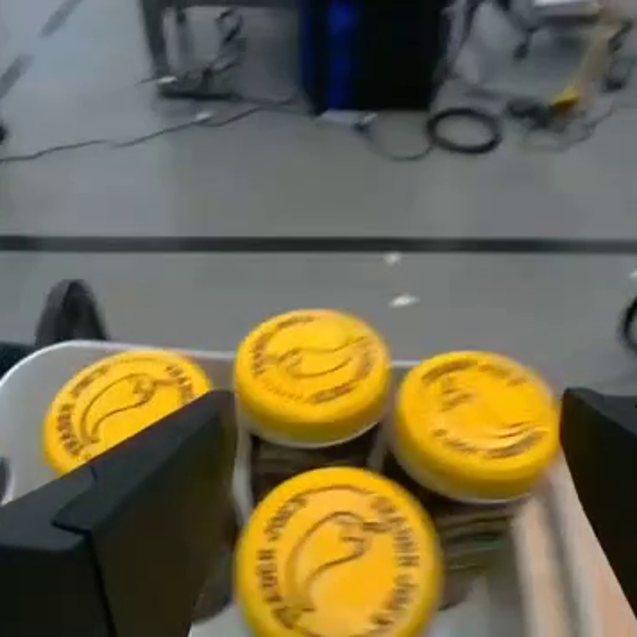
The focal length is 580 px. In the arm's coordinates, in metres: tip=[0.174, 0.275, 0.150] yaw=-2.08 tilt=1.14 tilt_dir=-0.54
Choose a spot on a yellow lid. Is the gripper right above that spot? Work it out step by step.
Yellow lid: at (337, 553)
Going straight down, the gripper lands at: (366, 528)
Gap right in the image ≈ -0.007 m
Gap up in the image ≈ -0.006 m
Image right, in the arm's axes = (cos(yaw), sin(yaw)) = (cos(-2.08), sin(-2.08)) = (-0.487, -0.873)
Image up, in the arm's axes = (-sin(yaw), cos(yaw)) = (0.873, -0.487)
Move = gap right × image right + gap up × image up = -0.007 × (-0.487, -0.873) + (-0.006) × (0.873, -0.487) = (-0.002, 0.009) m
Goal = tip + move = (0.174, 0.275) + (-0.002, 0.009) = (0.172, 0.284) m
Length of the move = √((-0.002)² + 0.009²) = 0.009 m
Lined up (within 0.02 m)? 0.009 < 0.02, so yes
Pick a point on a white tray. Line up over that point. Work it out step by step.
White tray: at (532, 600)
Going straight down, the gripper lands at: (366, 528)
Gap right in the image ≈ 0.062 m
Gap up in the image ≈ 0.006 m, ignoring height (the point only appears below the landing spot because of the viewpoint)
Image right, in the arm's axes = (cos(yaw), sin(yaw)) = (cos(-2.08), sin(-2.08)) = (-0.487, -0.873)
Image up, in the arm's axes = (-sin(yaw), cos(yaw)) = (0.873, -0.487)
Move = gap right × image right + gap up × image up = 0.062 × (-0.487, -0.873) + 0.006 × (0.873, -0.487) = (-0.025, -0.057) m
Goal = tip + move = (0.174, 0.275) + (-0.025, -0.057) = (0.149, 0.218) m
Length of the move = √((-0.025)² + (-0.057)²) = 0.062 m
Already lined up (within 0.02 m)? 0.062 ≥ 0.02, so no
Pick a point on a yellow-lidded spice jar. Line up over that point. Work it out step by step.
Yellow-lidded spice jar: at (312, 358)
Going straight down, the gripper lands at: (366, 528)
Gap right in the image ≈ -0.015 m
Gap up in the image ≈ 0.054 m
Image right, in the arm's axes = (cos(yaw), sin(yaw)) = (cos(-2.08), sin(-2.08)) = (-0.487, -0.873)
Image up, in the arm's axes = (-sin(yaw), cos(yaw)) = (0.873, -0.487)
Move = gap right × image right + gap up × image up = -0.015 × (-0.487, -0.873) + 0.054 × (0.873, -0.487) = (0.054, -0.013) m
Goal = tip + move = (0.174, 0.275) + (0.054, -0.013) = (0.228, 0.262) m
Length of the move = √(0.054² + (-0.013)²) = 0.056 m
Already lined up (within 0.02 m)? 0.056 ≥ 0.02, so no
